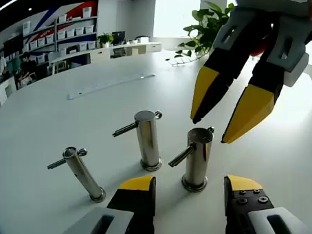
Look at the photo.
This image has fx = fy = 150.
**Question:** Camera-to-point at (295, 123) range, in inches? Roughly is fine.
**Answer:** 8 inches.

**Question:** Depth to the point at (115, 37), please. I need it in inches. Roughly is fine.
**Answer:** 126 inches.

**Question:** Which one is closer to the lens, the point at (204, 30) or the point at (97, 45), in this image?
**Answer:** The point at (204, 30).

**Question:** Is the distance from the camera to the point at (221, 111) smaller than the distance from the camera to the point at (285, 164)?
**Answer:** No.

